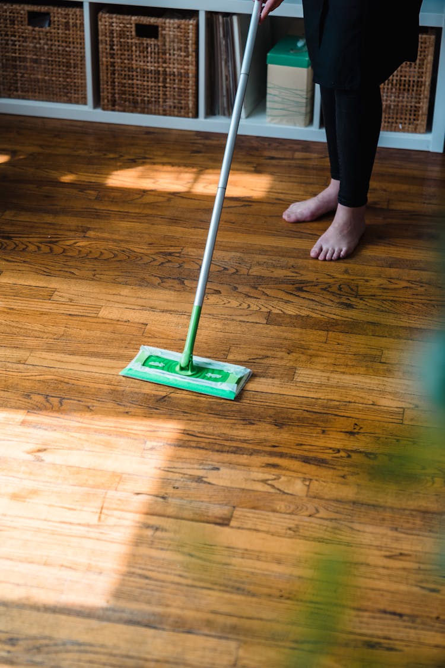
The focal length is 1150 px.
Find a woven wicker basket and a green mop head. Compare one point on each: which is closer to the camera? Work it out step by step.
Woven wicker basket: pixel (148, 62), depth ≈ 357.5 cm
Green mop head: pixel (188, 379), depth ≈ 253.4 cm
Depths: 253.4 < 357.5
Closer to the camera: green mop head
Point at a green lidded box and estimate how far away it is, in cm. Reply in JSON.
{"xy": [289, 83], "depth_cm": 351.2}
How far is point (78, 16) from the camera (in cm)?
356.0
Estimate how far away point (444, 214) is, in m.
3.149
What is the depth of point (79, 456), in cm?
237.0
